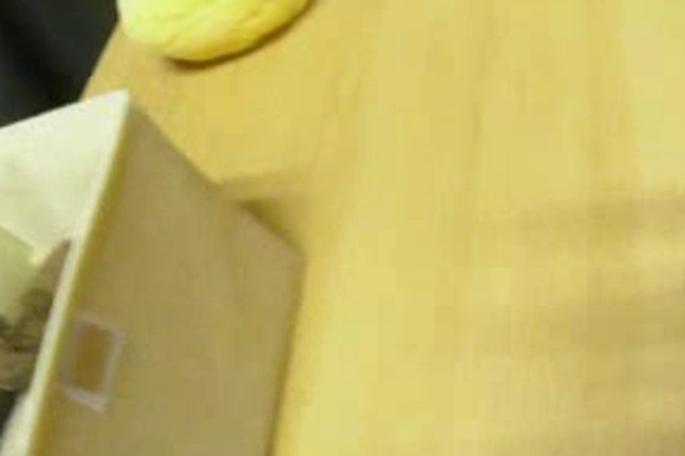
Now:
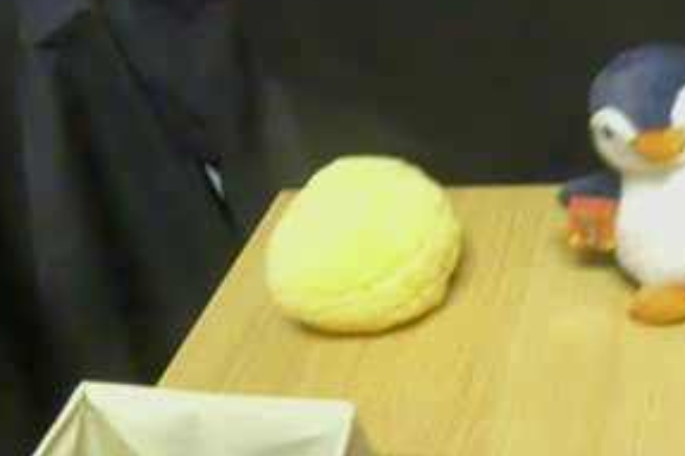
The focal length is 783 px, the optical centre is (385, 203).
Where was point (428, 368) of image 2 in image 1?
[299, 75]
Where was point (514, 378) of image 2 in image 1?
[391, 70]
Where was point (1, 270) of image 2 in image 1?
out of view
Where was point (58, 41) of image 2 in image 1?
out of view
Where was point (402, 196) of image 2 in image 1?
out of view
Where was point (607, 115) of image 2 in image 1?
out of view
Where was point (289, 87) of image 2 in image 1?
out of view
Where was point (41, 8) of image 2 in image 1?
out of view
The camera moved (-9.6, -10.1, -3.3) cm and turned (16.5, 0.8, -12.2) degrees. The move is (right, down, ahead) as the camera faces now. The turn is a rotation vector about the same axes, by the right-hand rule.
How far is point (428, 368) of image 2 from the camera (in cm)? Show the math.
In image 1: (299, 75)
Lens distortion: too large to triangulate
Depth ≈ 61.9 cm
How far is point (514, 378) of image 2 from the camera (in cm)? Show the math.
In image 1: (391, 70)
Lens distortion: too large to triangulate
Depth ≈ 58.2 cm
